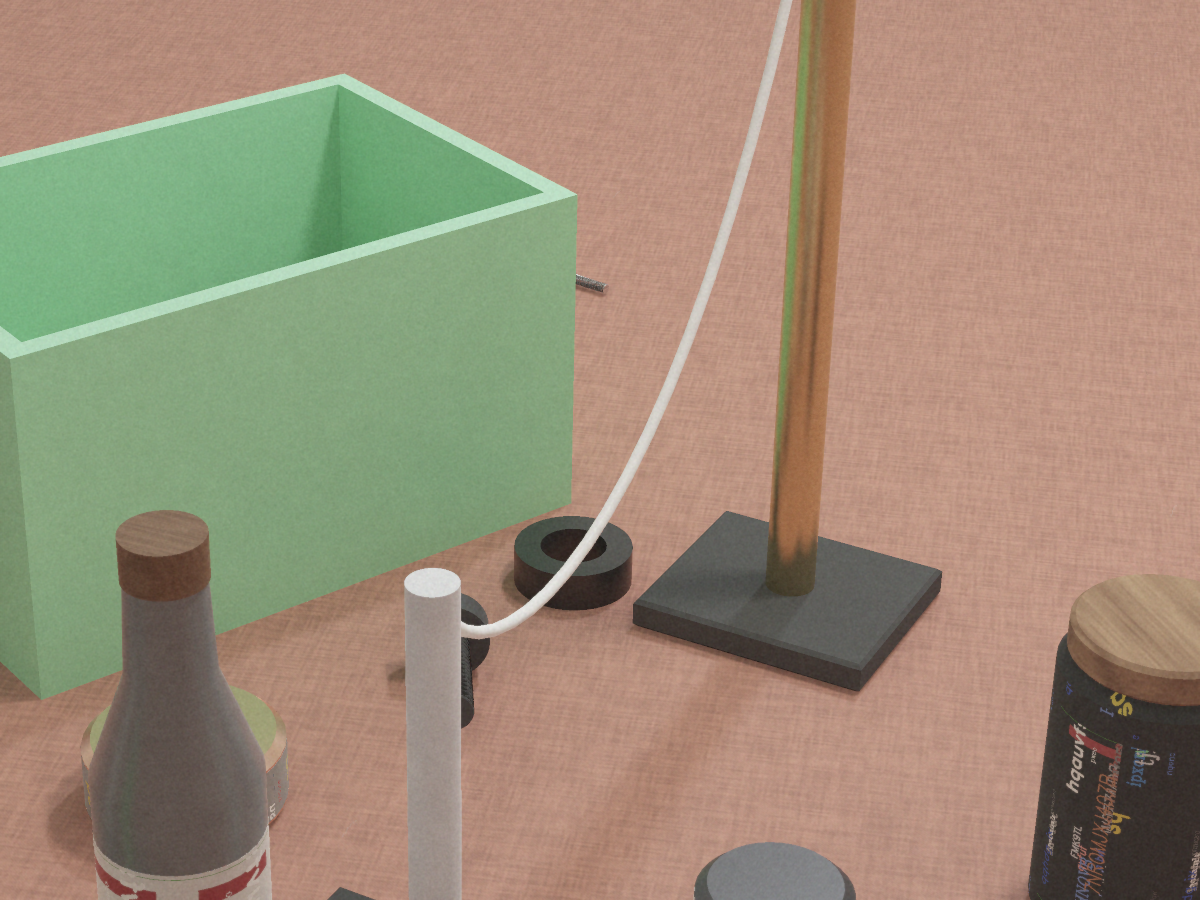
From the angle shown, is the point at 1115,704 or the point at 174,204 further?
the point at 174,204

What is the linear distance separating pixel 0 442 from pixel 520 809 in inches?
10.72

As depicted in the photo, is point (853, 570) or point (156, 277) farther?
point (156, 277)

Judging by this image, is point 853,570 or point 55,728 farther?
point 853,570

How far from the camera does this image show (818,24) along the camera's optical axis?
1.121 m

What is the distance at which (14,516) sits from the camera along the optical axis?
115.5 centimetres

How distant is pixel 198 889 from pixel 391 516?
1.314 ft

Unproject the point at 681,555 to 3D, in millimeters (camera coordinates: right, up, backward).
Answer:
(39, -51, -1288)

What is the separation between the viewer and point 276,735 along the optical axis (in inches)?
43.70

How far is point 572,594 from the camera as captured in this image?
1.263m

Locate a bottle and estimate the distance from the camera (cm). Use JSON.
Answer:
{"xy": [175, 736], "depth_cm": 88.1}

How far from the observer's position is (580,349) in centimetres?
151.3

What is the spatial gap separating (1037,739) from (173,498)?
0.399 meters

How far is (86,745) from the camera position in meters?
1.103

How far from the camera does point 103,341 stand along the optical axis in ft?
3.727

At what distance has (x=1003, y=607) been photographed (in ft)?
4.194

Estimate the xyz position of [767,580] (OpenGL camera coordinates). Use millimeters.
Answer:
(79, -62, -1259)

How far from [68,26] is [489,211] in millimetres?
811
